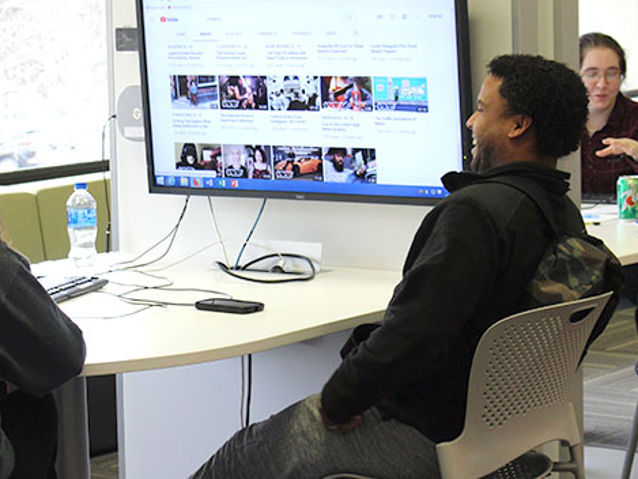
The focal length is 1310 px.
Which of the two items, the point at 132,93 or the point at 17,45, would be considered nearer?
the point at 132,93

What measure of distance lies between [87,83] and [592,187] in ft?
6.87

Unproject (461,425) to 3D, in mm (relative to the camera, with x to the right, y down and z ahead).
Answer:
(231, 300, 2132)

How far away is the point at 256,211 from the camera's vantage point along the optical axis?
307 centimetres

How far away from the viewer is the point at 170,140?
2980 mm

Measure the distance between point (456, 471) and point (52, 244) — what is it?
259 cm

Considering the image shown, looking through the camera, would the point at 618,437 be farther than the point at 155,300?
Yes

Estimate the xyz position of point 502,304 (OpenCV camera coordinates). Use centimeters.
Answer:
(29, 10, 211)

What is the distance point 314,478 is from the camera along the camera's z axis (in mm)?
2153

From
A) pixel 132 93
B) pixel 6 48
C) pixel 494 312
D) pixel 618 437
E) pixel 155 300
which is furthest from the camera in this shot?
pixel 6 48

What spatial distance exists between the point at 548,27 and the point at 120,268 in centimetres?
111

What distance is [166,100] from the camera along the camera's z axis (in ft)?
9.66

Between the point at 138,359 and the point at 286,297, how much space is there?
583 millimetres

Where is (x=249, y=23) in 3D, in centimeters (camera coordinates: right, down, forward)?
(-15, -46, 279)

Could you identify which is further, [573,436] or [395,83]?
[395,83]

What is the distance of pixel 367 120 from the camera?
2719mm

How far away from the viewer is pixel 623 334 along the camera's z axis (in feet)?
17.6

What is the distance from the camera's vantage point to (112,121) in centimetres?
323

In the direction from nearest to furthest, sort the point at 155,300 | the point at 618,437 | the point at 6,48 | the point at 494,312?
the point at 494,312 → the point at 155,300 → the point at 618,437 → the point at 6,48

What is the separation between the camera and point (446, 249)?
2.01 m

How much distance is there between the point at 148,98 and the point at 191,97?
0.11 m

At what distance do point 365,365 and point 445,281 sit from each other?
0.18 meters

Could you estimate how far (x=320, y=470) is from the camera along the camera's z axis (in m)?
2.15
